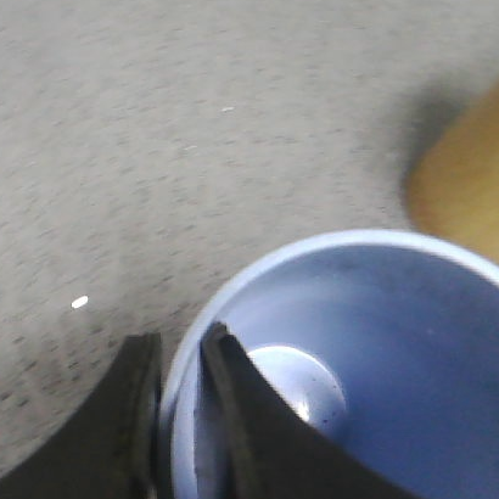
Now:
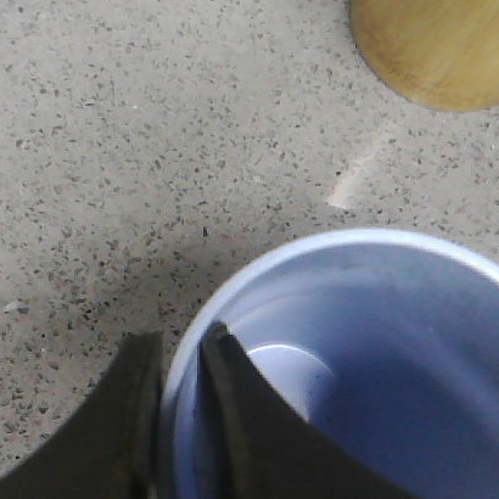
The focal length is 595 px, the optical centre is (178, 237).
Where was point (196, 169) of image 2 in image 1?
hidden
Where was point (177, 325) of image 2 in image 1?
hidden
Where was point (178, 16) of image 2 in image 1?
[281, 170]
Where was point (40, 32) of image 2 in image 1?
[184, 163]
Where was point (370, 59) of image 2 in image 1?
[413, 226]
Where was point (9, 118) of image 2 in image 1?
[154, 217]
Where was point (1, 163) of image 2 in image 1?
[145, 248]
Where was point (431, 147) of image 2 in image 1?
hidden
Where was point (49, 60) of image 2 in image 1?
[187, 183]
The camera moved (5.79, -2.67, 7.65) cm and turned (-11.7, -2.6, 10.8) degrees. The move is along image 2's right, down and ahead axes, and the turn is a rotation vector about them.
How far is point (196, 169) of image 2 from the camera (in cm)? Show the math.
Same point in image 1: hidden, so can't triangulate
Depth by eye: about 22.3 cm
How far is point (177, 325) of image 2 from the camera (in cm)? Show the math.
Same point in image 1: hidden, so can't triangulate
Depth by eye: about 20.9 cm
